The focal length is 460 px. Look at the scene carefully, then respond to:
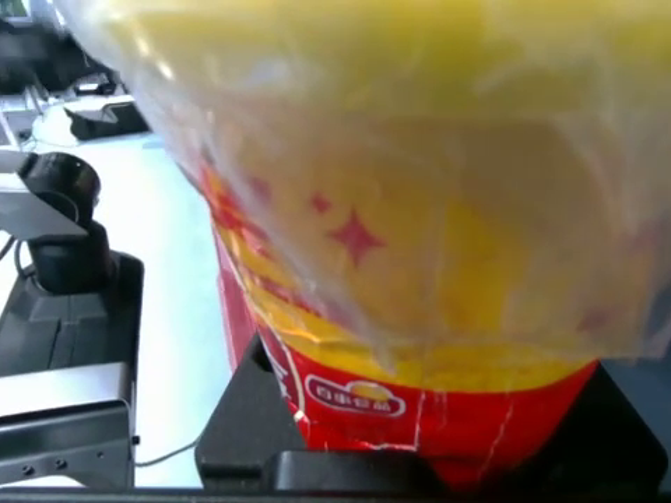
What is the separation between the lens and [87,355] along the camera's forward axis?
1.637 ft

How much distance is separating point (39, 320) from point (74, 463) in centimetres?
17.1

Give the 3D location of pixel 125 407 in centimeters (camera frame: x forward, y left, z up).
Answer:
(46.0, 20.5, -15.3)

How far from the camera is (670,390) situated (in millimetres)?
300

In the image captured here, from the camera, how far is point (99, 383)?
473 mm

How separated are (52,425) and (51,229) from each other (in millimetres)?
200

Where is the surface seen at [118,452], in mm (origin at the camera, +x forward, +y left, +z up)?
(451, 207, -193)

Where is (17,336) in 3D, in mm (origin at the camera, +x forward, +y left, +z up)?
(513, 341, -91)

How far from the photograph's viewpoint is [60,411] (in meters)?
0.449

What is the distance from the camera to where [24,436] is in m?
0.440

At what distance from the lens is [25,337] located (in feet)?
1.675

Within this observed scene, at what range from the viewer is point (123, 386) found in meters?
0.475

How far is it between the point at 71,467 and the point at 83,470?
0.010 metres

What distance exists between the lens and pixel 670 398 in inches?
11.62

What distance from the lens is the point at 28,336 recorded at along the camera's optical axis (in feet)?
1.681

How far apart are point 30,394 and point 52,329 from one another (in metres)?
0.084
